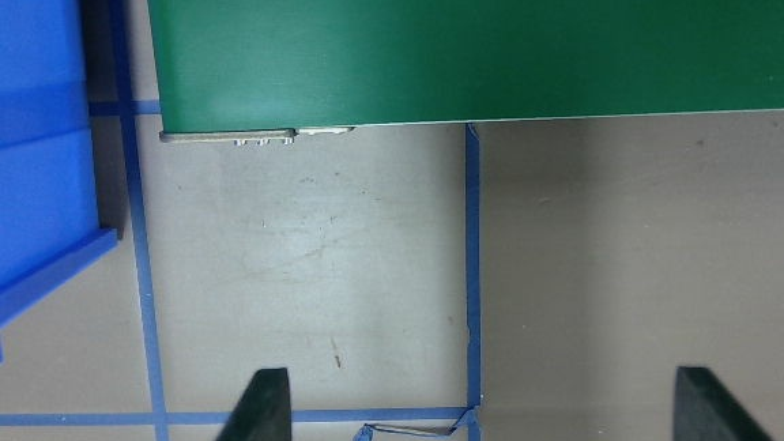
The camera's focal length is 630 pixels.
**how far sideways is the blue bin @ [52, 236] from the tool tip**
Left by 25.4 centimetres.

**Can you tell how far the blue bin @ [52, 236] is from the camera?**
Approximately 39.0 centimetres.

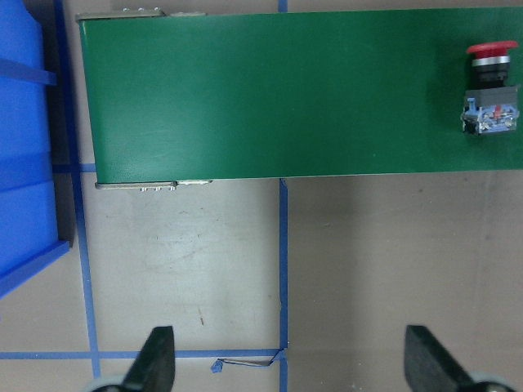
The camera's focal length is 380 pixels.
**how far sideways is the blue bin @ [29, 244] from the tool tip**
Left by 25.3 centimetres.

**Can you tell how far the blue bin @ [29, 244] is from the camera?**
Approximately 38.7 centimetres.

